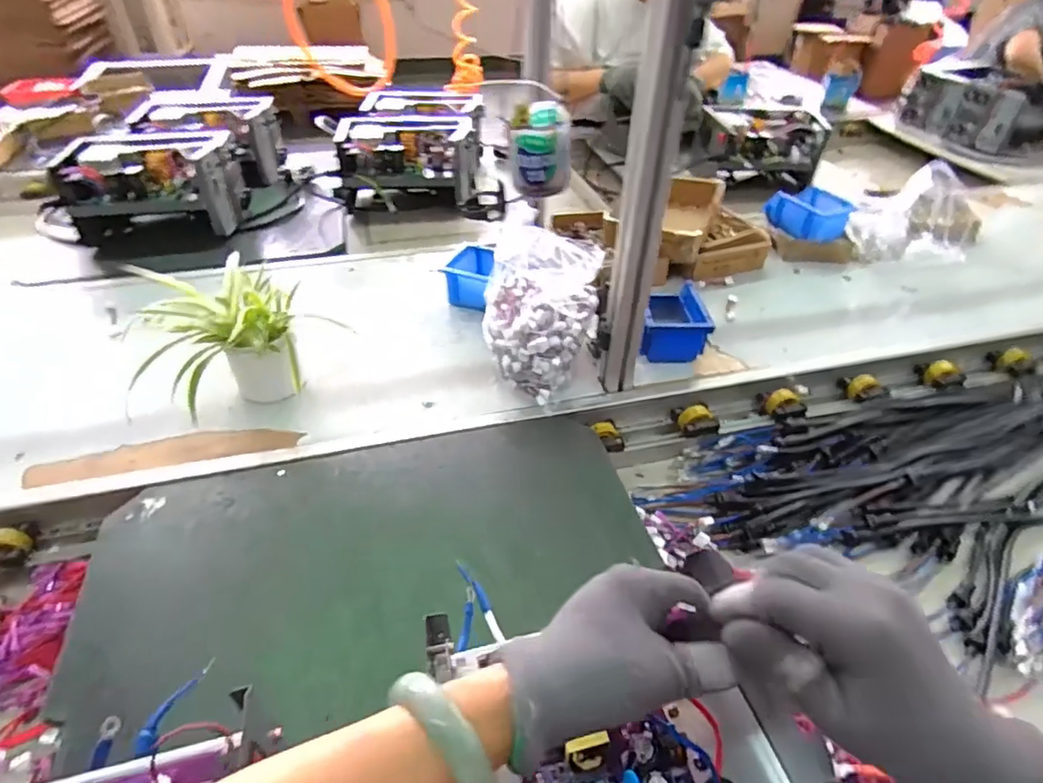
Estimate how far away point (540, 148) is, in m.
0.543
